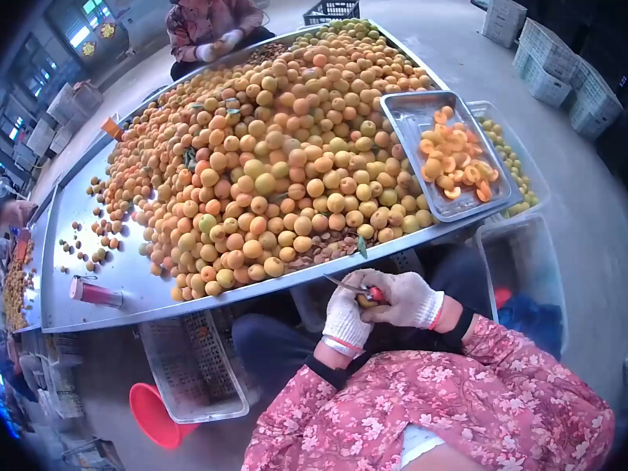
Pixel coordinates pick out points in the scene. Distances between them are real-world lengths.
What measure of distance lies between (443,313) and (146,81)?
3308 mm

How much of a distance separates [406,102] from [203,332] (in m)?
1.141

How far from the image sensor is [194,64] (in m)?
0.857

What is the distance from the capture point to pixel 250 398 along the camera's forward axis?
24.55 inches

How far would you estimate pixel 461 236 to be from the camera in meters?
0.895

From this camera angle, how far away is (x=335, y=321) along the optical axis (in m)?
0.337

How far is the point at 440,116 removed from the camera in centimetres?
52.0

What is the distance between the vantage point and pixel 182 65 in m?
0.872

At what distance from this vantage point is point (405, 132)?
52.0 cm

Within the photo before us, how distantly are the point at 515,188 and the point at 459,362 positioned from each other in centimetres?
48.5

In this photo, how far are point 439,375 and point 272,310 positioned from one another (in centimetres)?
45.4

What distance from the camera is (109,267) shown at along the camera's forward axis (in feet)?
2.098

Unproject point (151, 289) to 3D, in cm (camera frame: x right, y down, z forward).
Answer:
(-49.2, 16.8, 59.9)

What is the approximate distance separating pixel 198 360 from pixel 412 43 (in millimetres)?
2425

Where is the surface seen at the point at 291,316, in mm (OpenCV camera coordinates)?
(-62, 216, 617)

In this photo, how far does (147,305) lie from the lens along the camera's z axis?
568 mm

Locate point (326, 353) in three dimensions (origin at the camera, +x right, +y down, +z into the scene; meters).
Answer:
(0.018, 0.172, 0.321)

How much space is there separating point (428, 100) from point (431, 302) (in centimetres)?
53.0
